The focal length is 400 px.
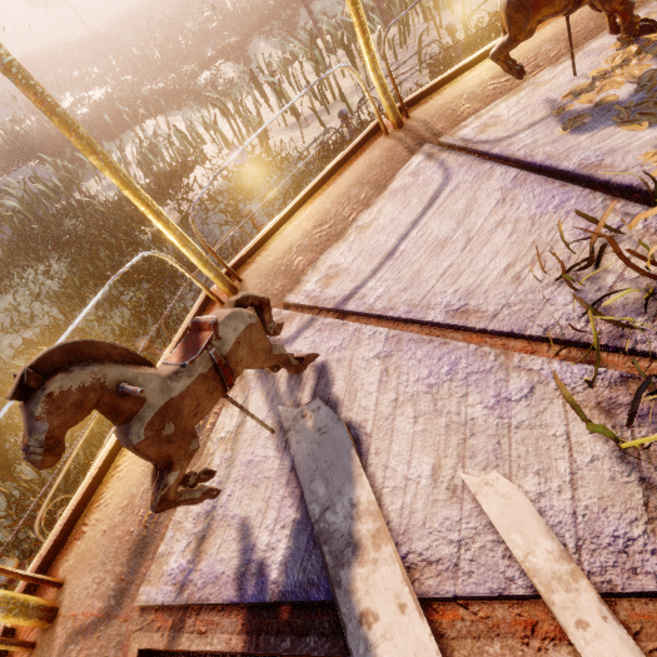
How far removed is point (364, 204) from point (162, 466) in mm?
2186

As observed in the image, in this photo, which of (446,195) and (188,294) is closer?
(446,195)

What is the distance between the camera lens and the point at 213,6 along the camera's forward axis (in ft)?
55.4

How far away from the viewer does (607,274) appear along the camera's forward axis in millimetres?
1586

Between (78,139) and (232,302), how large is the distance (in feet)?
4.14

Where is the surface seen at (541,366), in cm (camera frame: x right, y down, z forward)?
(79, 14, 148)

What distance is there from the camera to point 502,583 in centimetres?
118

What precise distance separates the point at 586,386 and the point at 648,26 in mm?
2373

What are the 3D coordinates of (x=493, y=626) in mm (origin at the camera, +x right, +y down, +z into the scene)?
(463, 828, 1166)

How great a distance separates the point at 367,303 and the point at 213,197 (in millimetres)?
6001

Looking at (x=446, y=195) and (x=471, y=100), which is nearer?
(x=446, y=195)

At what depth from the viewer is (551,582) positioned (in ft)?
3.59

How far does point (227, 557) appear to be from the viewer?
1708 millimetres

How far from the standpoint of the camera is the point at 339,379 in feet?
6.46

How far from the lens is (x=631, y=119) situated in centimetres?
202

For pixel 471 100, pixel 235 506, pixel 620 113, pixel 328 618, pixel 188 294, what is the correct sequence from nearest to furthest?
1. pixel 328 618
2. pixel 235 506
3. pixel 620 113
4. pixel 471 100
5. pixel 188 294

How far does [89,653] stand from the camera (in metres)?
1.73

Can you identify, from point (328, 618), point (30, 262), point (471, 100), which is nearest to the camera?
point (328, 618)

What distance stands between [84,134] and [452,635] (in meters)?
2.65

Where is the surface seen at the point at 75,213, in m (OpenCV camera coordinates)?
(-7.09, -3.26, 11.18)

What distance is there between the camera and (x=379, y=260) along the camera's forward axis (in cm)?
239

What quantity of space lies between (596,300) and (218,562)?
1.82 metres

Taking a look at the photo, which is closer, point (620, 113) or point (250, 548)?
point (250, 548)
